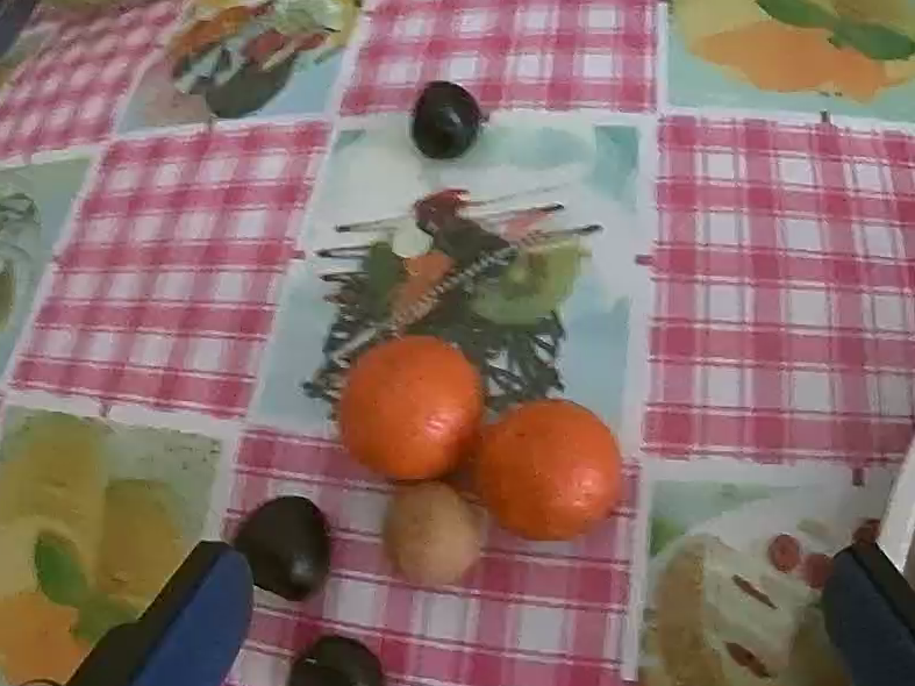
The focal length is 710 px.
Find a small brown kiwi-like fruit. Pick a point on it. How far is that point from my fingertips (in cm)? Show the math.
Where the fingertips would meet: pixel (539, 546), depth ~ 12.9 cm
Small brown kiwi-like fruit: pixel (435, 534), depth ~ 17.0 cm
Forward = object depth - fingertip depth = 17.0 - 12.9 = 4.1 cm
Right of the fingertips ~ -2.5 cm
Down from the fingertips ~ 0.9 cm
Straight-line distance = sqrt(forward**2 + right**2 + down**2) = sqrt(4.1**2 + (-2.5)**2 + 0.9**2) = 4.9 cm
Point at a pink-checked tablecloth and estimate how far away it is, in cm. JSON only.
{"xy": [781, 249], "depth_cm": 21.3}
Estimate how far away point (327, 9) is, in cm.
29.3
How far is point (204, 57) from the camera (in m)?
0.292
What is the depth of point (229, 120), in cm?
27.2
